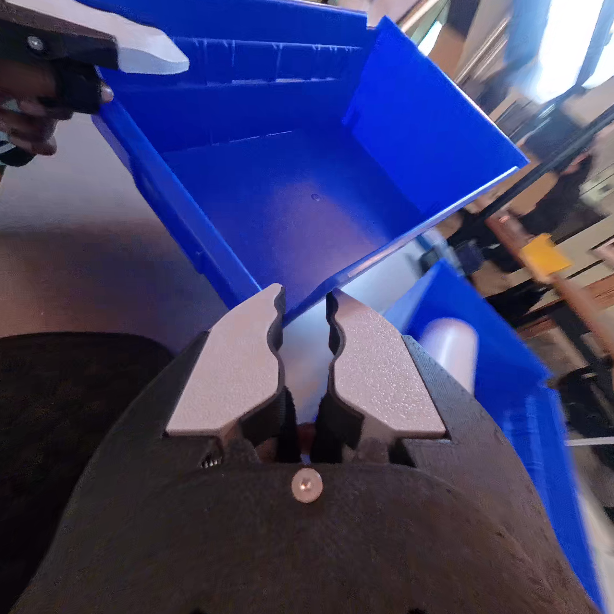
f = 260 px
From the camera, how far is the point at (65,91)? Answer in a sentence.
The point at (65,91) sits 14.7 cm from the camera.
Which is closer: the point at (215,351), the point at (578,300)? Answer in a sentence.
Comparing how far the point at (215,351) and the point at (578,300) are from the camera, the nearer is the point at (215,351).
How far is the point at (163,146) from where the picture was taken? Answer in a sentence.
Measured from the camera, the point at (163,146) is 21.9 cm away.
